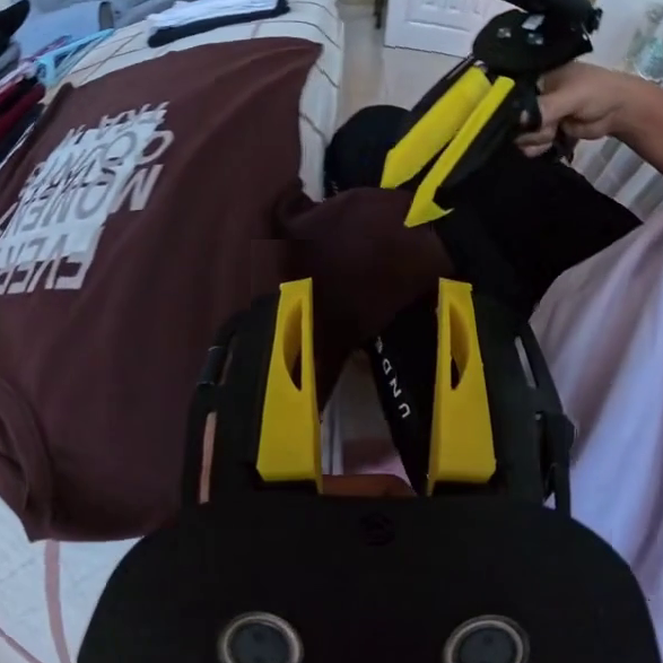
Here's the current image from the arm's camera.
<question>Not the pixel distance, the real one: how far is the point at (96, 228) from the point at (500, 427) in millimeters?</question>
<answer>Approximately 294 millimetres.</answer>
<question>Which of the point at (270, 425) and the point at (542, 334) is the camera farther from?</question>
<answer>The farther one is the point at (542, 334).</answer>
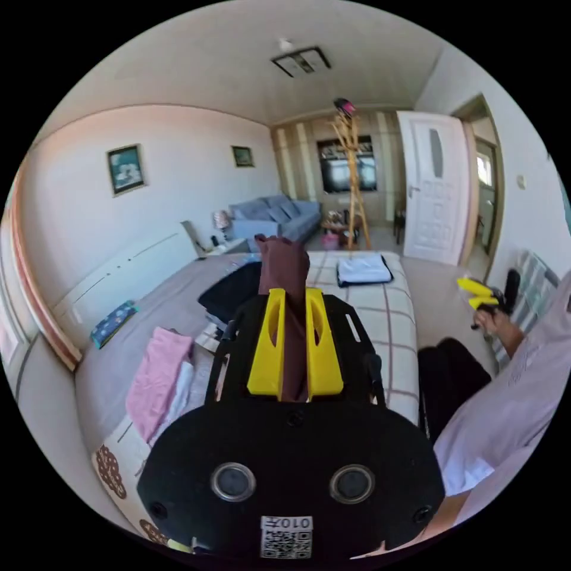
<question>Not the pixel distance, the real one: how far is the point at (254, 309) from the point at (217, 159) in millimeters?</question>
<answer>Approximately 3238 millimetres.</answer>
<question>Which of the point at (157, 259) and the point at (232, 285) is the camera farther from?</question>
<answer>The farther one is the point at (157, 259).</answer>
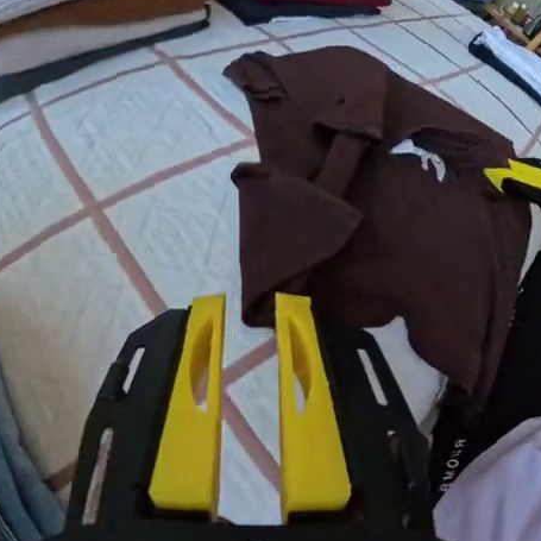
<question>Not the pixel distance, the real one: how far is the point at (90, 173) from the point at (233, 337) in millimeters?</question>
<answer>Approximately 228 millimetres.</answer>
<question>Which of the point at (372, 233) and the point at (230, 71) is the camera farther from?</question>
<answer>The farther one is the point at (230, 71).</answer>
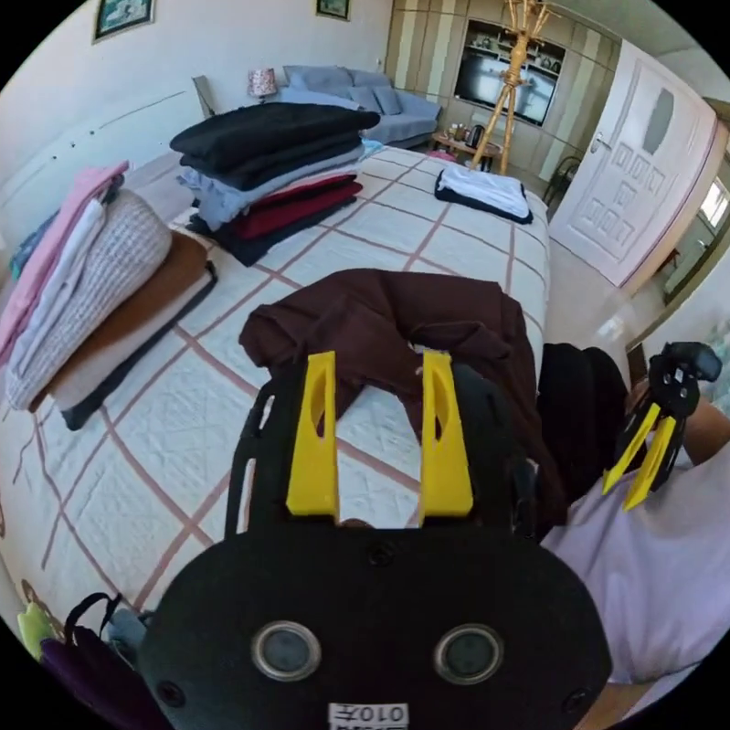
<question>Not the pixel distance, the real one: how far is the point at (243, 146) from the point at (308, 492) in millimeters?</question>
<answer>Approximately 446 millimetres.</answer>
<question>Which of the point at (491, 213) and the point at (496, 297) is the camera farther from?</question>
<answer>The farther one is the point at (491, 213).</answer>
